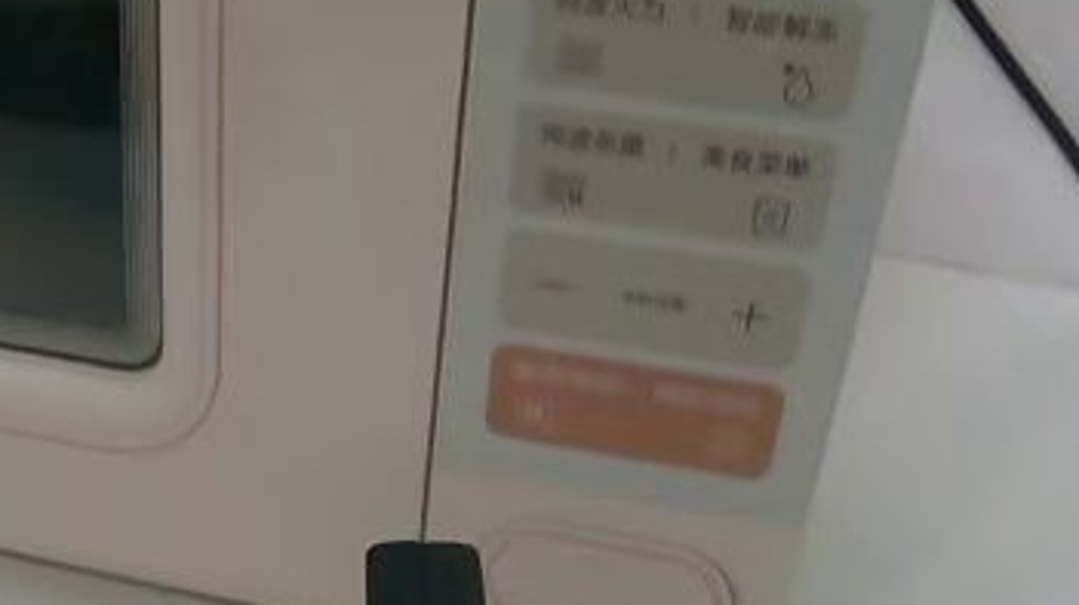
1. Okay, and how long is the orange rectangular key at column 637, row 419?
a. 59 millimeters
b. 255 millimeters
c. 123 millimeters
a. 59 millimeters
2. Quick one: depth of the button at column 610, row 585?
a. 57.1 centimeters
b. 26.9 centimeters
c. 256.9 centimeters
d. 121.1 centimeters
b. 26.9 centimeters
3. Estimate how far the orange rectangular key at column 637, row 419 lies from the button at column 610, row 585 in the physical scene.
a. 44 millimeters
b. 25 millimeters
a. 44 millimeters
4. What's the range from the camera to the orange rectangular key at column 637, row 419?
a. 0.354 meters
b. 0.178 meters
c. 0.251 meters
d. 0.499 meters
c. 0.251 meters
